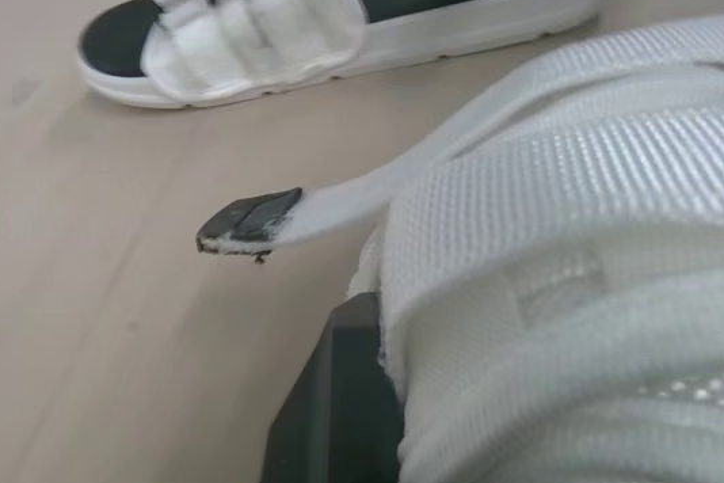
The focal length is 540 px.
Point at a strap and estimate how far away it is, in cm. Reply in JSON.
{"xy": [255, 25], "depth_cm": 21.5}
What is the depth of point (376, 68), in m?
0.238
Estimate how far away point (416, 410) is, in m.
0.061
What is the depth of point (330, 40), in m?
0.222
